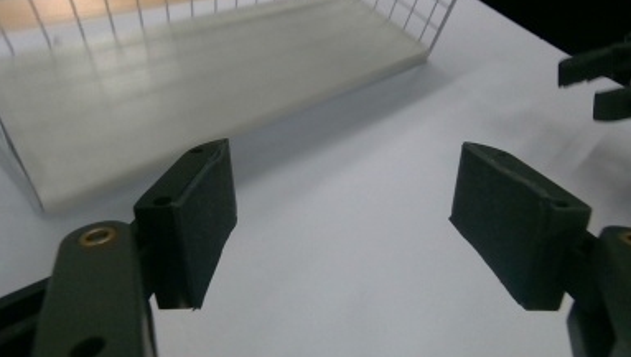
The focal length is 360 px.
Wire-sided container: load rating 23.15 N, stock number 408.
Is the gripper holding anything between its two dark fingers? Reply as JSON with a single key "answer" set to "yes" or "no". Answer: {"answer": "no"}
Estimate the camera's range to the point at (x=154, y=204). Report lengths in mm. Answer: 74
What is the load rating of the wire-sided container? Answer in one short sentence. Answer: The load rating of the wire-sided container is 23.15 N.
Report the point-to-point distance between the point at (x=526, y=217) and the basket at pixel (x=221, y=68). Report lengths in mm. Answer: 296
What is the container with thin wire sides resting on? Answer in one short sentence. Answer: It is resting on a plain white surface.
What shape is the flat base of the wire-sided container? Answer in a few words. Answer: A long rectangle
